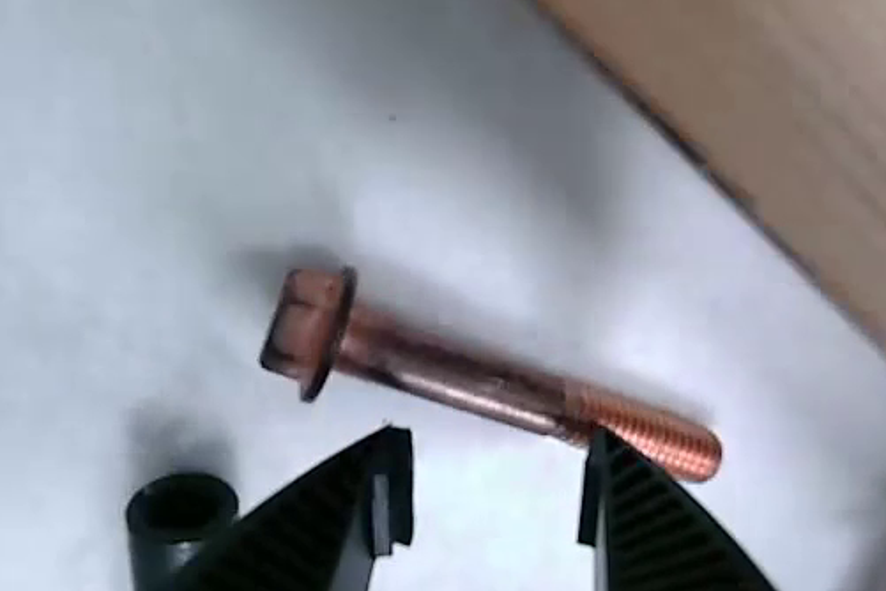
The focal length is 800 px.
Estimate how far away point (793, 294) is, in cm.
12.4
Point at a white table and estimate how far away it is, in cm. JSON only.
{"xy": [84, 112], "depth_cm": 11.4}
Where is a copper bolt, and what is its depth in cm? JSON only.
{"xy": [488, 379], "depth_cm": 12.5}
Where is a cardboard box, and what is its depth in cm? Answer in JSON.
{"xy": [807, 128], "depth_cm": 11.0}
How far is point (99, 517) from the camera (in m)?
0.144
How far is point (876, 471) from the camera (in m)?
0.137
